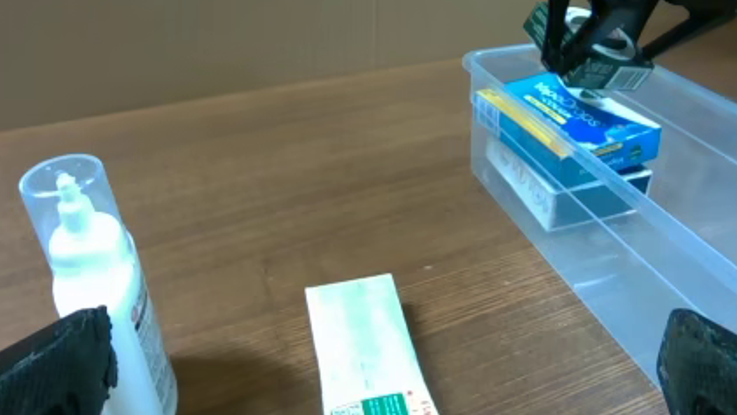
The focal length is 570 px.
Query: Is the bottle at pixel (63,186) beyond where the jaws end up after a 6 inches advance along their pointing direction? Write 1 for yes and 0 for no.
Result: 0
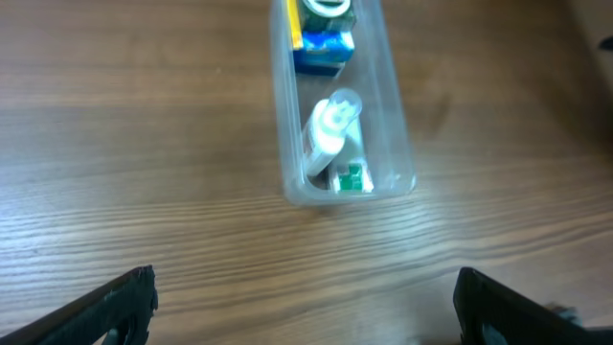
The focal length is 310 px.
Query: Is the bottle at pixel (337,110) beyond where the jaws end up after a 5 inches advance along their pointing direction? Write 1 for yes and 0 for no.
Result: 1
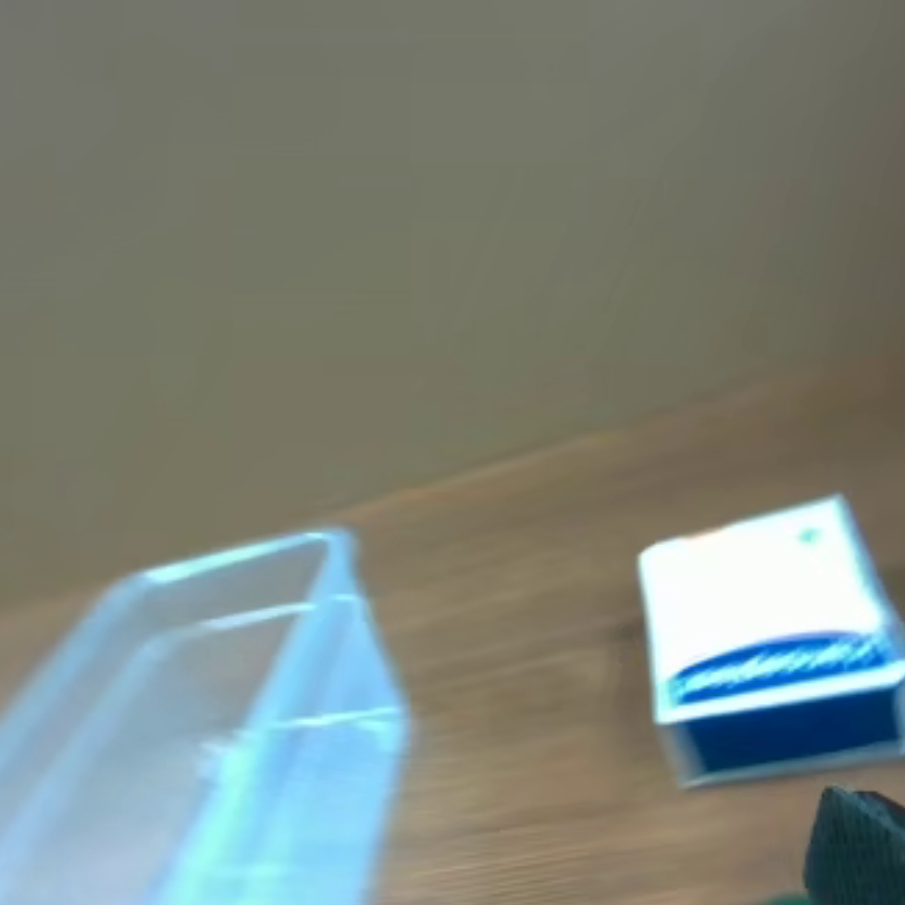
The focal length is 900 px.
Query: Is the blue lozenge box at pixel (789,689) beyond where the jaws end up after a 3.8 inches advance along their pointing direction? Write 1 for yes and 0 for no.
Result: 1
